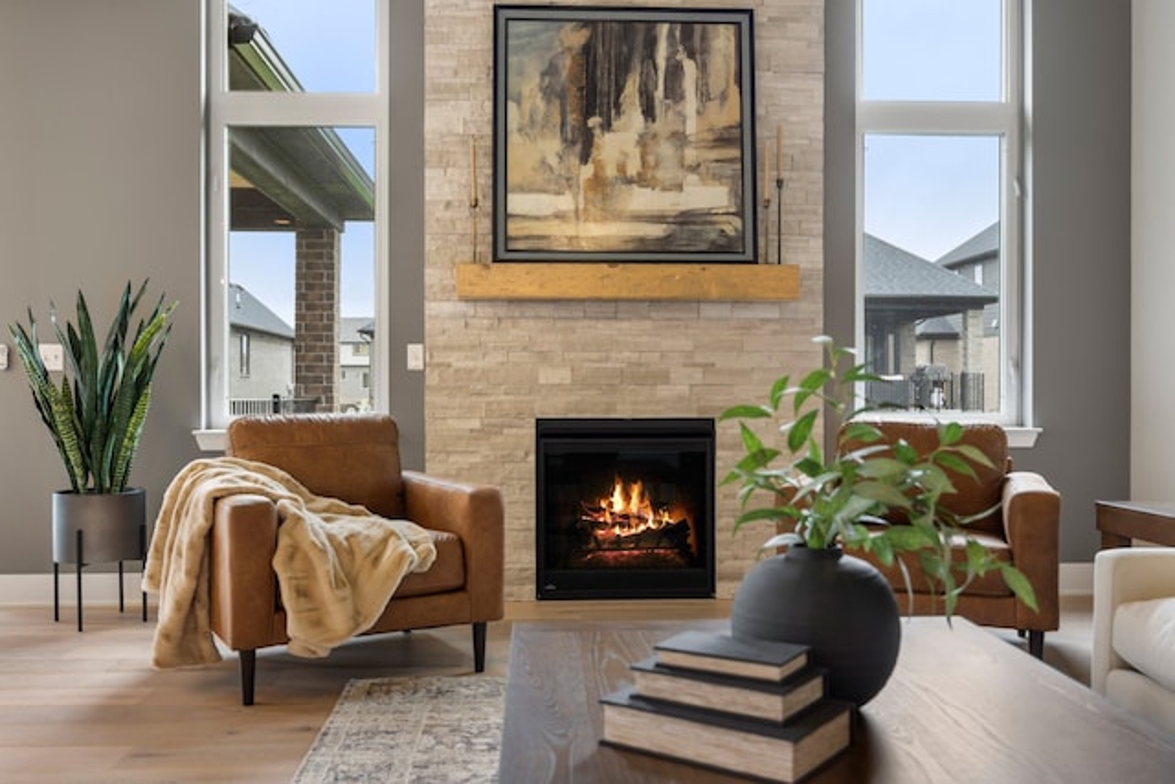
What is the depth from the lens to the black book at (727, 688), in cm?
138.4
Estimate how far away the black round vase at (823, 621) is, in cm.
153.9
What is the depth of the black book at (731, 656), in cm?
141.6
